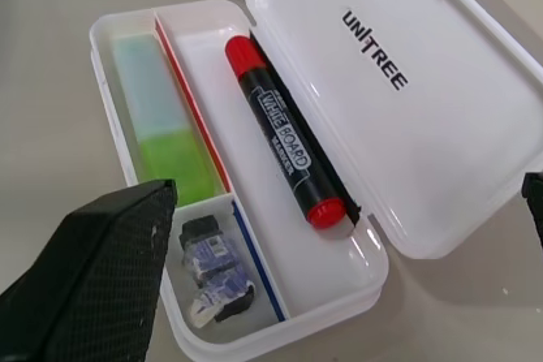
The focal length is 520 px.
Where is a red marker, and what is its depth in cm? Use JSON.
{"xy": [319, 201], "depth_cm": 22.4}
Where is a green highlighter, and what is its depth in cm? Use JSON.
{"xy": [175, 154], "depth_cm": 23.4}
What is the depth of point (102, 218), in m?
0.074
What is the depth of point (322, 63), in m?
0.273
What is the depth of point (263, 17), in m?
0.306
